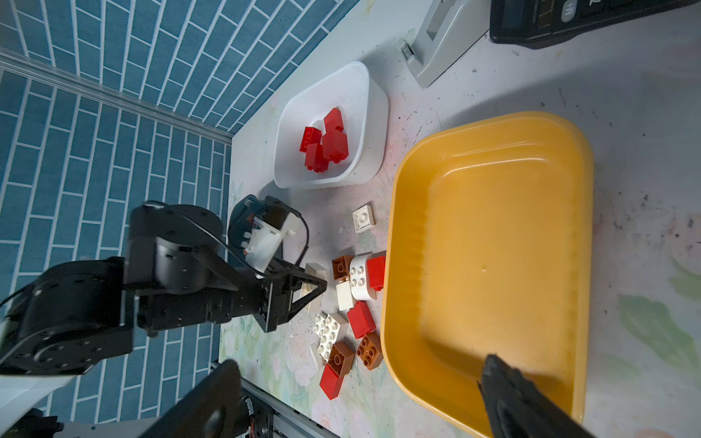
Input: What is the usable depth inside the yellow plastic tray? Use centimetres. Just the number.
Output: 6.3
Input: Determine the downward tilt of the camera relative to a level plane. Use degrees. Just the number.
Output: 44
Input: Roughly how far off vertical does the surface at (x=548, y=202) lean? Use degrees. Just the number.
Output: 86
